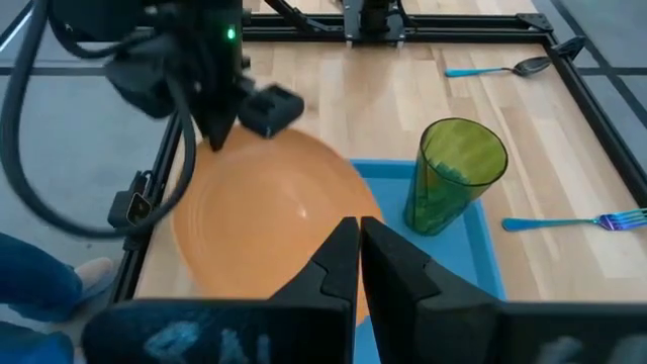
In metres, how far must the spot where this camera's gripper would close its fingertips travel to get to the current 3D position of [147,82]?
0.195

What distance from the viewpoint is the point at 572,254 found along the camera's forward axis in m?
0.447

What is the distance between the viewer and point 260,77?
0.636m

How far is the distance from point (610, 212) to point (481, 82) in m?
0.305

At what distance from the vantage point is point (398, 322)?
69mm

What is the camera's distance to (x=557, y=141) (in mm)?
555

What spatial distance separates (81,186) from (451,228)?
1536 mm

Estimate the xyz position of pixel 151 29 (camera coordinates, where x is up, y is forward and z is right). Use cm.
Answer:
(9.9, 21.1, -11.1)

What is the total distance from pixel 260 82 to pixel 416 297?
0.622m

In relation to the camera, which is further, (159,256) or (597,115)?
(597,115)

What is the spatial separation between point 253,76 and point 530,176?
1.696 ft

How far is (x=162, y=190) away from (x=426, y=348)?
1.701 ft

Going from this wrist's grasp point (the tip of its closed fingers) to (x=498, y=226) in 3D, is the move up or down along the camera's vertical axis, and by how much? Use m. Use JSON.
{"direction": "down", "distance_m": 0.046}

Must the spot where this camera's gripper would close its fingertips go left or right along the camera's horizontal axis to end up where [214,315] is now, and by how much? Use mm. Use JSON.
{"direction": "left", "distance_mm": 22}

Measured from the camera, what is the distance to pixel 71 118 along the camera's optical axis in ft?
5.280

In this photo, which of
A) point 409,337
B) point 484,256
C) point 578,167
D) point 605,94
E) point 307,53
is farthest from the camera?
point 605,94

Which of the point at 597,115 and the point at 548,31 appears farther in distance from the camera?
the point at 548,31

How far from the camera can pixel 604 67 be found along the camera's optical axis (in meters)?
1.866

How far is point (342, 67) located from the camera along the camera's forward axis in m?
0.654

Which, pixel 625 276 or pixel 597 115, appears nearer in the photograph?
pixel 625 276

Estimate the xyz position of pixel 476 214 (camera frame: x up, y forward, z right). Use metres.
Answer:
(-0.046, 0.460, 0.217)

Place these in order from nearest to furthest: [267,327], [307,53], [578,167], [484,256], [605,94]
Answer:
[267,327] → [484,256] → [578,167] → [307,53] → [605,94]

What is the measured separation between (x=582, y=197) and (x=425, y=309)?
580mm

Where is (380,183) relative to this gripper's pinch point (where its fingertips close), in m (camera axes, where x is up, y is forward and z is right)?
(0.017, 0.397, 0.079)

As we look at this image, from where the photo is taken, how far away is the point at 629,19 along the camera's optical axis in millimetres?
2111

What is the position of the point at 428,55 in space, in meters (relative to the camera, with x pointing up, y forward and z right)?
(0.262, 0.676, 0.219)

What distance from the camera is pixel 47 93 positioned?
170.3cm
